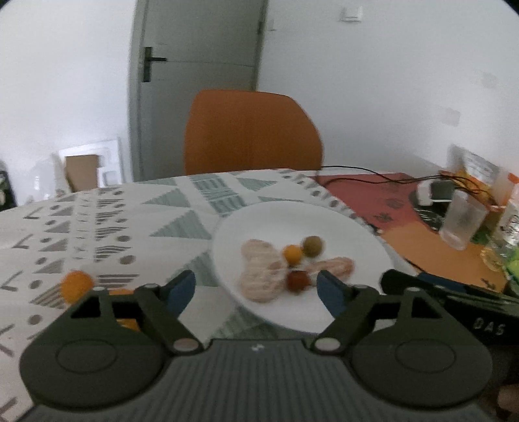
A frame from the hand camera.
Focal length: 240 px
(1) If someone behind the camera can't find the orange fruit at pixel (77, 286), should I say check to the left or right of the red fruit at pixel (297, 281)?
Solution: left
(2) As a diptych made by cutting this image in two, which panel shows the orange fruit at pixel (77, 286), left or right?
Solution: left
